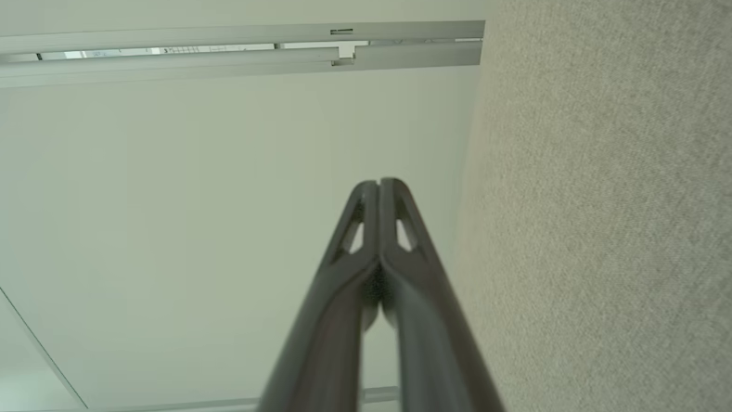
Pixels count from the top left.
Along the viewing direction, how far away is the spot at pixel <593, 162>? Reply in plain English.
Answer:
22.3 centimeters or so.
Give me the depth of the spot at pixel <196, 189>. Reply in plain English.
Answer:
Around 73.4 centimeters.
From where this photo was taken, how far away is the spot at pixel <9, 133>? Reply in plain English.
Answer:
65.0 centimeters.
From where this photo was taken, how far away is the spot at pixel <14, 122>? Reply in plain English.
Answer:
About 64.0 centimeters from the camera.
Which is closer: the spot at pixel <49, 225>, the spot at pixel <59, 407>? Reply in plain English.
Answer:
The spot at pixel <49, 225>.
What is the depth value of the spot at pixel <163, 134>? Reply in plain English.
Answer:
The depth is 66.5 centimeters.
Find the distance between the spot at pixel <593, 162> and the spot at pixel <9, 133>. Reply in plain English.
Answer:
Roughly 76.9 centimeters.
